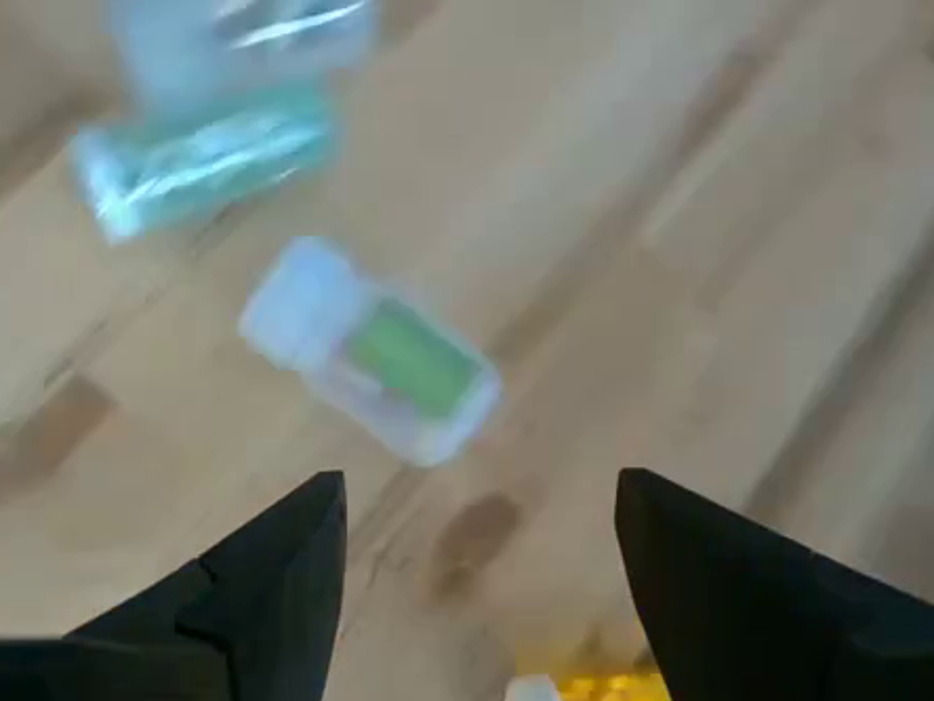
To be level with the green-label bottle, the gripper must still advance 5.7 cm.
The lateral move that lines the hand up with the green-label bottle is 2.5 cm left.
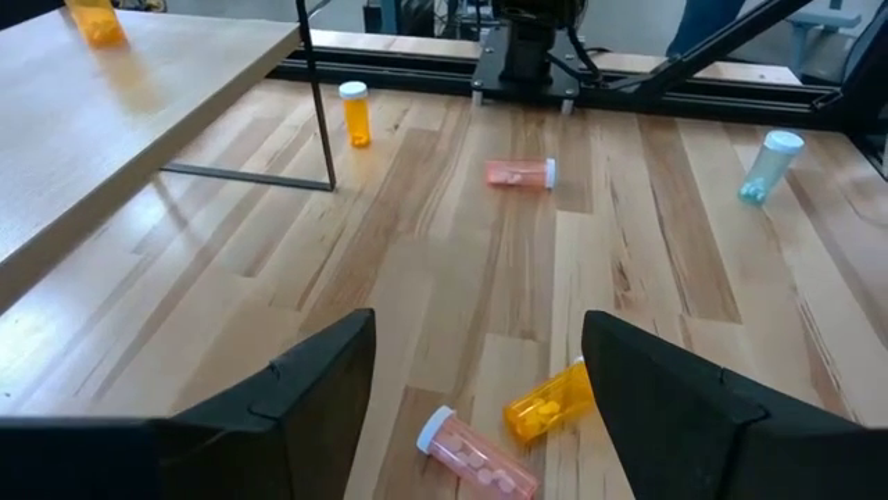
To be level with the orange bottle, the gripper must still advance 12.1 cm.
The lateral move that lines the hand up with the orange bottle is 5.1 cm right.
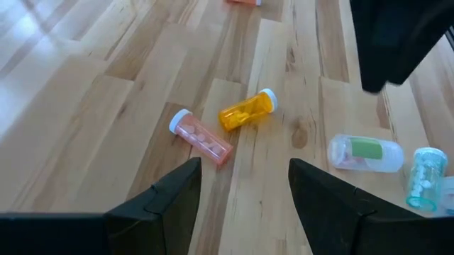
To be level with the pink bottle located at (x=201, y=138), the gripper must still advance 11.5 cm.
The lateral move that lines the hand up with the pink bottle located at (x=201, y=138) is 3.8 cm left.
